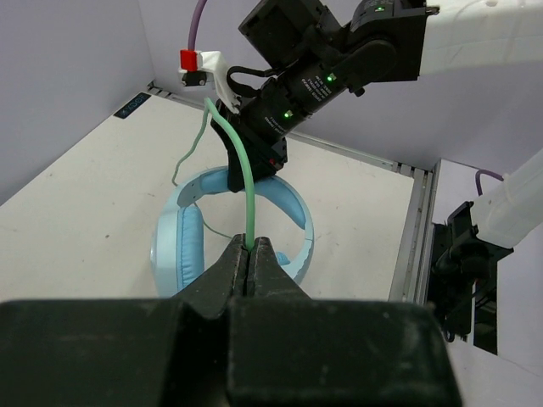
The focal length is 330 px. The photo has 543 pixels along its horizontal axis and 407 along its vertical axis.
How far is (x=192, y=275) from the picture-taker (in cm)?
32.1

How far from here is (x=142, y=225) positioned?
1.979 ft

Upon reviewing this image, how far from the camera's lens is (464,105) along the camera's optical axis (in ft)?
2.094

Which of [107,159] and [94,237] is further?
[107,159]

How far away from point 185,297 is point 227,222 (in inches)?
21.03

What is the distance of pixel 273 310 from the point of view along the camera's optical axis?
34 mm

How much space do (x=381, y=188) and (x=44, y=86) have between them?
685mm

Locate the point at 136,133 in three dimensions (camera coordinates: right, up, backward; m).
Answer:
(-0.293, 0.166, -0.753)

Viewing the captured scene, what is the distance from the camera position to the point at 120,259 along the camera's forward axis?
56.0cm

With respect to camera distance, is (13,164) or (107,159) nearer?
(13,164)

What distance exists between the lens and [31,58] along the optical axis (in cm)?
57.9

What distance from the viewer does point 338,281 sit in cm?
55.4

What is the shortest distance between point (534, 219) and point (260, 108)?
35.1 cm

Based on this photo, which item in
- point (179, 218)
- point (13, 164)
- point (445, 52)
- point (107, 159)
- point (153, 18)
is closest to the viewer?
point (445, 52)

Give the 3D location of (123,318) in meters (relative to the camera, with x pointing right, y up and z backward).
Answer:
(-0.014, -0.011, -0.033)

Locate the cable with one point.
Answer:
[247, 174]

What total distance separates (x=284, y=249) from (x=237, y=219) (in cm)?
10.6

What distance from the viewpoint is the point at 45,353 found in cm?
3.1
